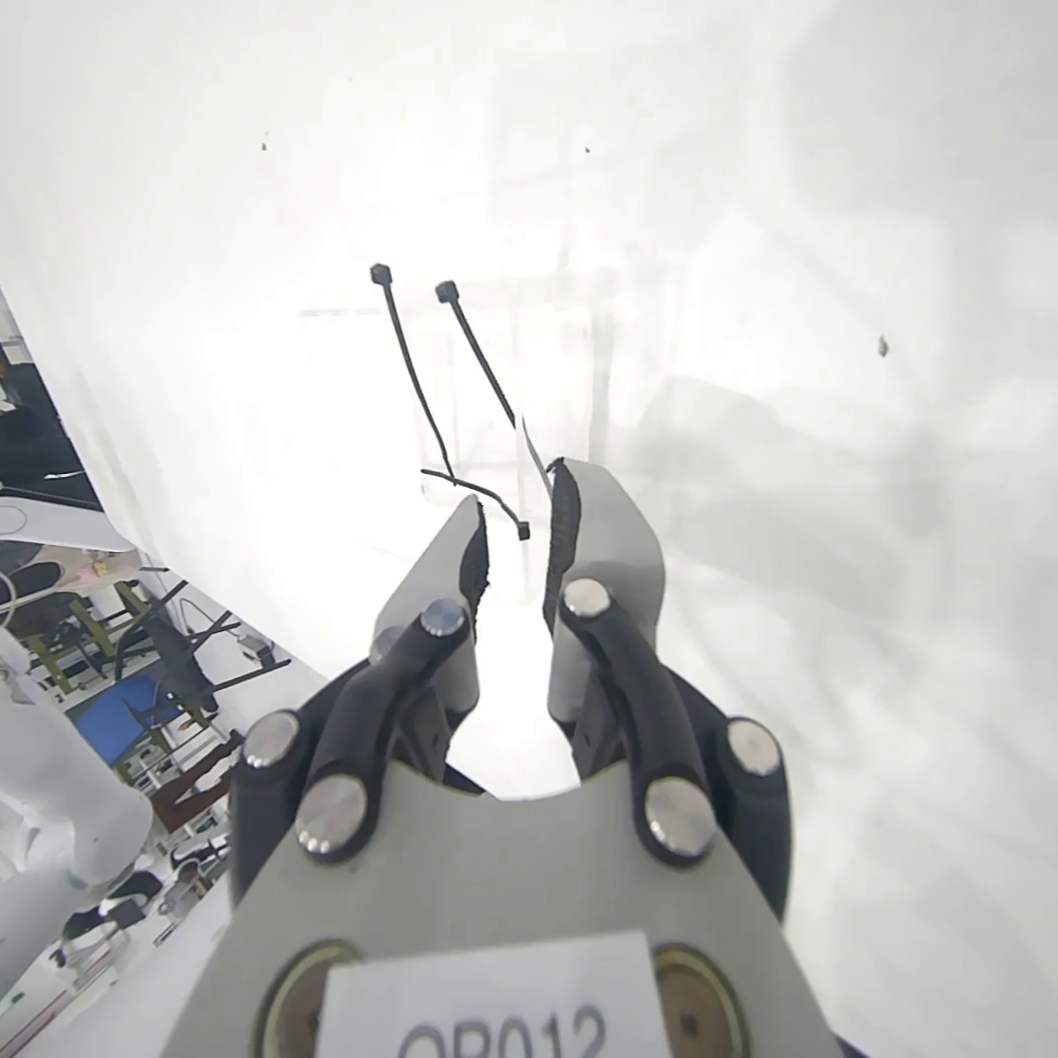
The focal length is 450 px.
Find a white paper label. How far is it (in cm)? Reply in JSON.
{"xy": [582, 997], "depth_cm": 4.6}
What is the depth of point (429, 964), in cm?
4.8
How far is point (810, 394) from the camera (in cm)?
11.8
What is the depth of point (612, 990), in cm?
4.7
